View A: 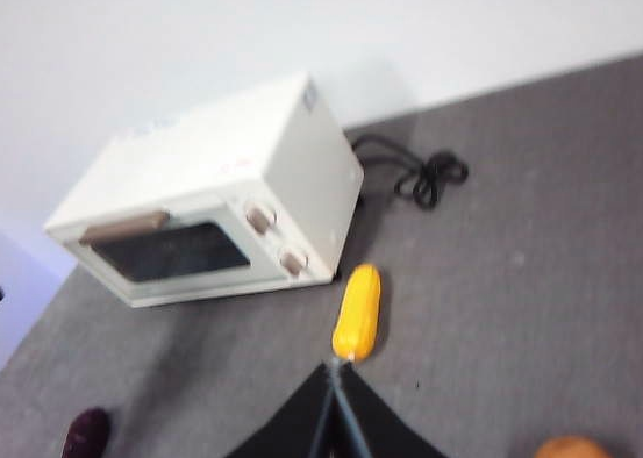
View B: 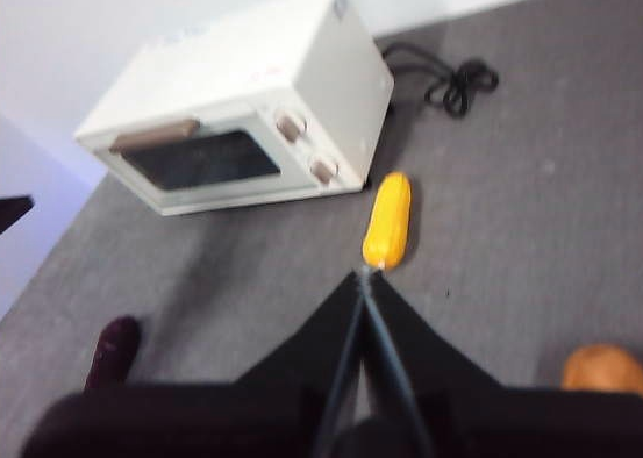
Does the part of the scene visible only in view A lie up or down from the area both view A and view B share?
up
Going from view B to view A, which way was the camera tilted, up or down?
up
